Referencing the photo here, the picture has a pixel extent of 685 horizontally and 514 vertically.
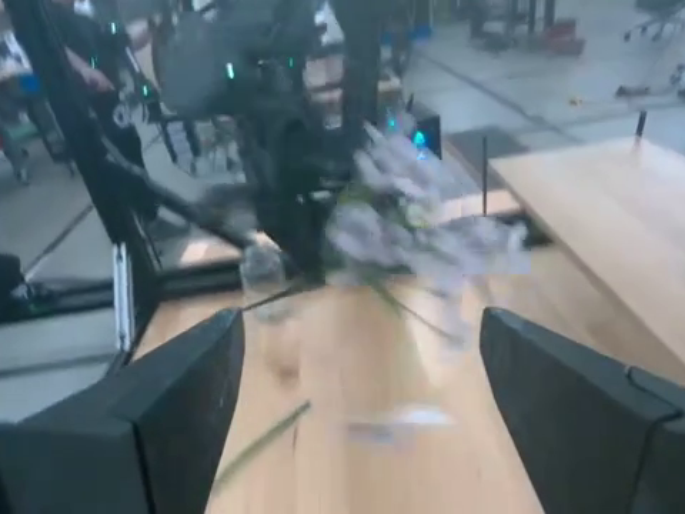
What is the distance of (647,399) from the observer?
2.57 inches

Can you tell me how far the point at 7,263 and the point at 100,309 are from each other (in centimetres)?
16.0

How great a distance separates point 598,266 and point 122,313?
58.5 centimetres

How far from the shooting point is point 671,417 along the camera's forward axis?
6.1 cm

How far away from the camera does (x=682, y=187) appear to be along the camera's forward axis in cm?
47.2

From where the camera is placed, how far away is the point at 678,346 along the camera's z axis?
29.9 cm

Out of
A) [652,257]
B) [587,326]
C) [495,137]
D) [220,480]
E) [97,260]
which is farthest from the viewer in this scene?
[495,137]

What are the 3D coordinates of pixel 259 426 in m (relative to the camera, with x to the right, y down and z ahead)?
(-0.088, 0.178, 0.484)

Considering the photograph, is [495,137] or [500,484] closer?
[500,484]

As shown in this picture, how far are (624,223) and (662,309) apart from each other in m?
0.127

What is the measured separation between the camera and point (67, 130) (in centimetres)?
57.3

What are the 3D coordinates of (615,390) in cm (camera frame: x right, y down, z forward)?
(4.0, 2.0, 6.9)

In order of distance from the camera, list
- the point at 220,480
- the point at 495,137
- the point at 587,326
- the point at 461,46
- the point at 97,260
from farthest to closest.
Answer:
the point at 461,46, the point at 495,137, the point at 97,260, the point at 587,326, the point at 220,480

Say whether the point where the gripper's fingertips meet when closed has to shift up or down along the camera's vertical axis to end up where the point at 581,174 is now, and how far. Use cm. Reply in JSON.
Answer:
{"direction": "up", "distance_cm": 11.2}

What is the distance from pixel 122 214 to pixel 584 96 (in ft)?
13.600

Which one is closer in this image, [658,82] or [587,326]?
[587,326]

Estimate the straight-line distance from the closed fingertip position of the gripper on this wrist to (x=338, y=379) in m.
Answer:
0.434

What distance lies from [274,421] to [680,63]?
4.999m

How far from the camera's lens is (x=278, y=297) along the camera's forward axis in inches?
26.50

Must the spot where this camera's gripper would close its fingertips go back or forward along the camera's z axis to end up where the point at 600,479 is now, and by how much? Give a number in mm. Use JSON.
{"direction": "back", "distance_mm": 37}

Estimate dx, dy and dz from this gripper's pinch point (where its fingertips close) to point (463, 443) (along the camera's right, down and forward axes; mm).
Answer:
(105, 155, 322)

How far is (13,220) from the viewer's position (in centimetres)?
339.6

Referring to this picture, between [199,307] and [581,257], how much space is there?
520 mm

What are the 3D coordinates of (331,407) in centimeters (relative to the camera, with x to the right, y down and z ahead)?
(-1.2, 15.9, 49.1)

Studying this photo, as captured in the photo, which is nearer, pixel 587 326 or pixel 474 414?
pixel 474 414

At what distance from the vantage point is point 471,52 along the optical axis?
17.183ft

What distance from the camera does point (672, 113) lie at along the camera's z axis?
340.2 centimetres
